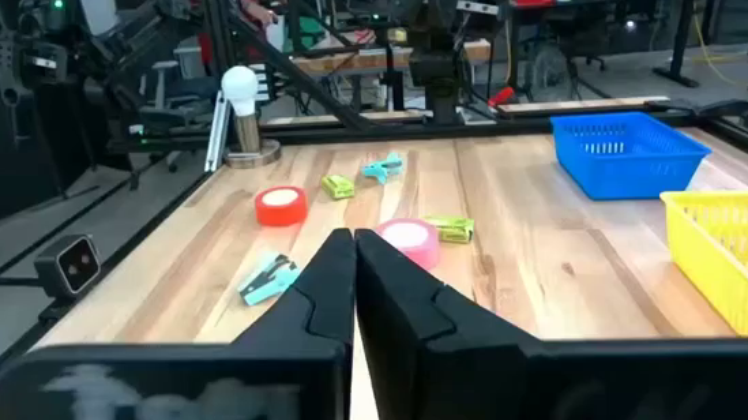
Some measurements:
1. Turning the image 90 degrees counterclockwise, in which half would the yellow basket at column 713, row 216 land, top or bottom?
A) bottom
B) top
B) top
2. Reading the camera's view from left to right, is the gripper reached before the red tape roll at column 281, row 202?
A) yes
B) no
B) no
